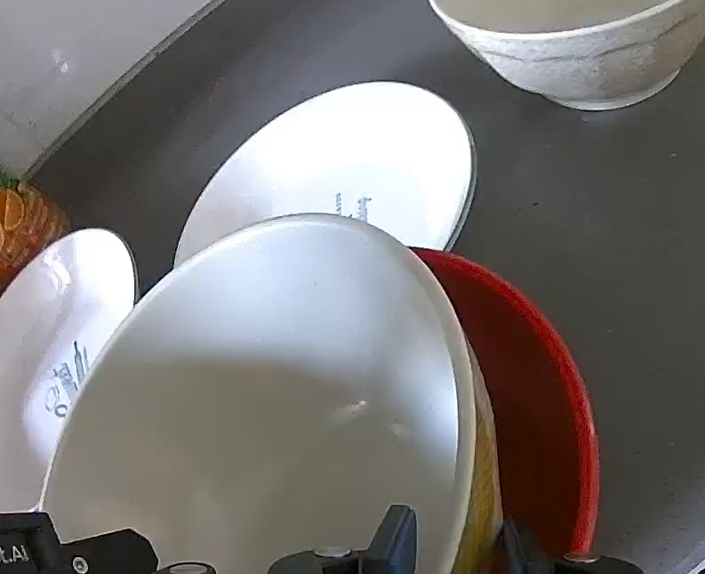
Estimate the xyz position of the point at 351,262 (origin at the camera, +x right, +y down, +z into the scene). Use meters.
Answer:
(0.000, -0.006, 0.166)

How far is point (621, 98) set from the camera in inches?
11.60

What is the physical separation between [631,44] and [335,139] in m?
0.174

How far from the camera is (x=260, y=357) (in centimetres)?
19.5

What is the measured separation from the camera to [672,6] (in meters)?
0.226

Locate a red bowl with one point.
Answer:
[543,401]

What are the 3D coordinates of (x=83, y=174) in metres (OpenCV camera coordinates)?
(-0.228, -0.098, 0.520)

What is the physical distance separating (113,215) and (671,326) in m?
0.401

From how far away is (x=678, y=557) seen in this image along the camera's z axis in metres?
0.192

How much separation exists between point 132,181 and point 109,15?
13.6 centimetres

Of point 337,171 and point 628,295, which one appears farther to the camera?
point 337,171

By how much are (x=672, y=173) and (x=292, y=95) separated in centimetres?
26.6

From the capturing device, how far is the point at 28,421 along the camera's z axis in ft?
1.342

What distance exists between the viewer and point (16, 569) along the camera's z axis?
4.73 inches

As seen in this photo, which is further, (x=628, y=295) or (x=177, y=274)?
(x=628, y=295)

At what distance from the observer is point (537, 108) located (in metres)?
0.331

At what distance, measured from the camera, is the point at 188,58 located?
1.656 ft

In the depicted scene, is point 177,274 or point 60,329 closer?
point 177,274
